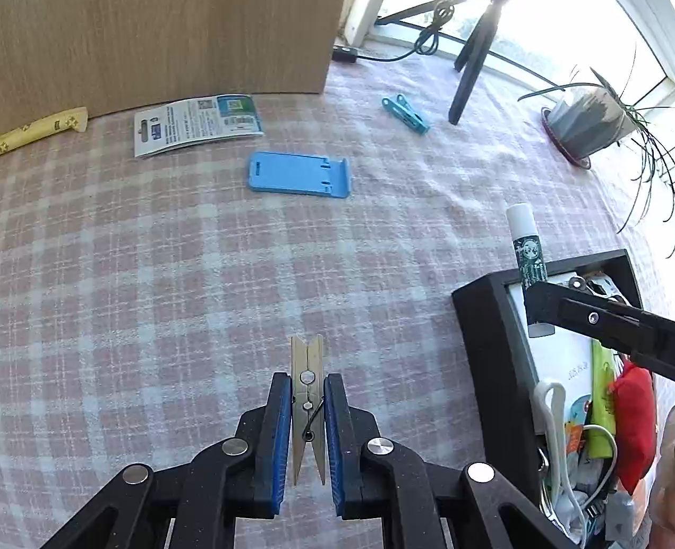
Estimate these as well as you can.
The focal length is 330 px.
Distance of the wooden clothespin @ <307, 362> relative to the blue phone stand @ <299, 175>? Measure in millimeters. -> 183 mm
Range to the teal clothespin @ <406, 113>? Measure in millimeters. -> 321 mm
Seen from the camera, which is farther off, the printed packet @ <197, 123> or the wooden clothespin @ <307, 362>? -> the printed packet
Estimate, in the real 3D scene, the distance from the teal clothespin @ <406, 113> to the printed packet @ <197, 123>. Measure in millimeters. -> 213 mm
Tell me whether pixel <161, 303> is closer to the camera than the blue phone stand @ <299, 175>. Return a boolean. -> true
